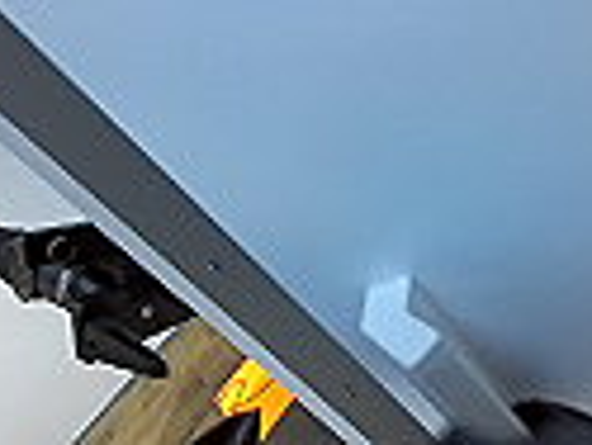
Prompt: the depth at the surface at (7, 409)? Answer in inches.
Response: About 74.4 in

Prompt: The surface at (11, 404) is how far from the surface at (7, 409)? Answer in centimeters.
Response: About 2.3 cm

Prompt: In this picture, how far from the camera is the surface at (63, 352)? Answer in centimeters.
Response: About 200.5 cm

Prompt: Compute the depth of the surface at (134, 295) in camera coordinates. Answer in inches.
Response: About 13.7 in

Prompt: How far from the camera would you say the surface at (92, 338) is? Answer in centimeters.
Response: About 31.5 cm

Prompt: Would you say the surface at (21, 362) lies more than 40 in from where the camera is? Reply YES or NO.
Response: YES

